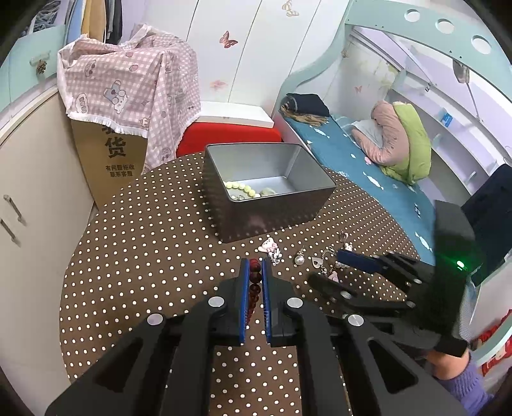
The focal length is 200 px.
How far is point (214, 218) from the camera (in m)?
0.226
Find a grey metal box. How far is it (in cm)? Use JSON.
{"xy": [285, 168], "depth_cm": 31.0}
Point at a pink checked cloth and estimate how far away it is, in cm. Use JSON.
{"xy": [139, 87], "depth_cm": 46.8}
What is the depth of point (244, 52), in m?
1.047
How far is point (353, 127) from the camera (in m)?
1.410
